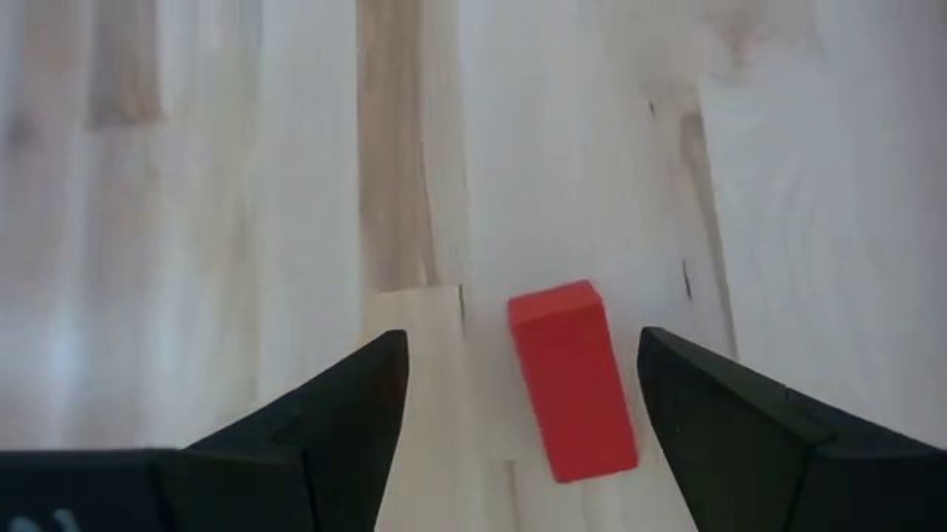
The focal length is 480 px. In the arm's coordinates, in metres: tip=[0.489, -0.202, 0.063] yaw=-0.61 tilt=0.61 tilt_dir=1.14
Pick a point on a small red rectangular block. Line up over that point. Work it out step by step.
Small red rectangular block: pixel (573, 380)
Where the gripper would land: (529, 359)
Offset right in the picture: about 0.013 m
Offset up in the picture: about -0.006 m
Picture right, in the arm's axes = (cos(yaw), sin(yaw)) = (cos(-0.61), sin(-0.61)) = (0.820, -0.573)
Picture up, in the arm's axes = (-sin(yaw), cos(yaw)) = (0.573, 0.820)
Move = offset right * picture right + offset up * picture up = 0.013 * (0.820, -0.573) + (-0.006) * (0.573, 0.820) = (0.007, -0.012) m
Goal = tip + move = (0.489, -0.202) + (0.007, -0.012) = (0.496, -0.214) m
Length of the move = sqrt(0.007^2 + (-0.012)^2) = 0.014 m
Lined up to begin with (within 0.02 m)? 0.014 < 0.02, so yes
